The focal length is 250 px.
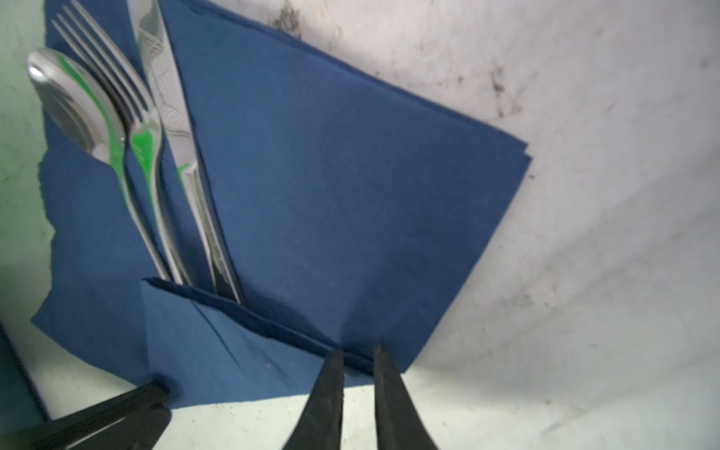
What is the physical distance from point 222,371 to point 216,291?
34 mm

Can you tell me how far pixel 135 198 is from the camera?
0.12m

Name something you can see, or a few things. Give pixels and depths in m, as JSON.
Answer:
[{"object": "paper napkin", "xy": [351, 195], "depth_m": 0.086}, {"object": "counter", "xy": [584, 273], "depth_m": 0.075}]

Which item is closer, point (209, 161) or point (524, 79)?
point (524, 79)

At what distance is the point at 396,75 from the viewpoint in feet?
0.26

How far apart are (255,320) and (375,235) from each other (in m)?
0.06

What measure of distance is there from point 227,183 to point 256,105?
0.03 meters

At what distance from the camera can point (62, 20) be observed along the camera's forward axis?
107 mm

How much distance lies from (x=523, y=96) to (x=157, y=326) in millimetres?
158

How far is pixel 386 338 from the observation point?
9.3 centimetres

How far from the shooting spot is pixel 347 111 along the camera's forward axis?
0.267 ft

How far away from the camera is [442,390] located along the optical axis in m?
0.10

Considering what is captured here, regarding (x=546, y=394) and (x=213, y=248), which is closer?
(x=546, y=394)

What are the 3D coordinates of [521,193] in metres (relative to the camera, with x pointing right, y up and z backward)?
(0.050, 0.007, -0.076)

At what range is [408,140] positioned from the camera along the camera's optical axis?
7.8 cm

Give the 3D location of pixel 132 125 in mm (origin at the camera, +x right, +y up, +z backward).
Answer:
(-101, 39, -114)

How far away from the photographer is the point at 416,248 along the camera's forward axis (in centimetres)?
8.3

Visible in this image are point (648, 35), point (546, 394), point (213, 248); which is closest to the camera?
point (648, 35)
